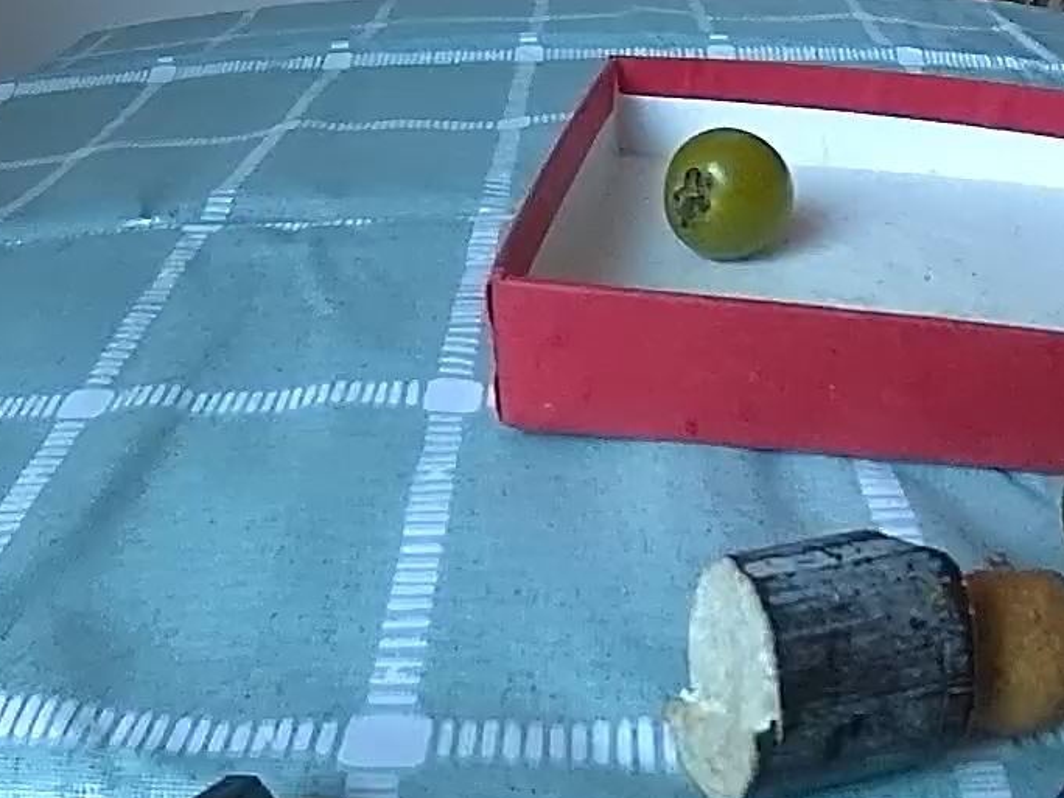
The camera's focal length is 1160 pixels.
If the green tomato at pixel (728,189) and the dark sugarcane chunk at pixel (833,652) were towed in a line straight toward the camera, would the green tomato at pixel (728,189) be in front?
no
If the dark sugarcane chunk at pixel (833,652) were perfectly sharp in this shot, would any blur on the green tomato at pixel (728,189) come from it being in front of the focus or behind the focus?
behind the focus
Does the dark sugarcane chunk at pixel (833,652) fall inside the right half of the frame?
yes
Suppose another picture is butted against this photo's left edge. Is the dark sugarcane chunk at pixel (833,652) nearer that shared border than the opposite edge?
no
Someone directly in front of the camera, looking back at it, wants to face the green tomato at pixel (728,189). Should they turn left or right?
left
